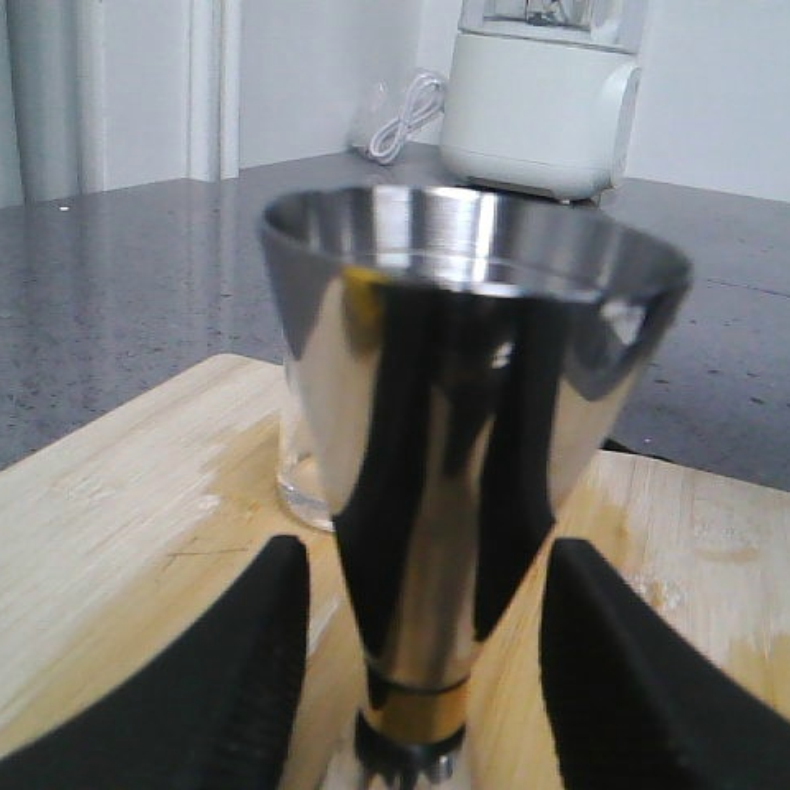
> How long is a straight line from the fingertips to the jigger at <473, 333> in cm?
5.9 centimetres
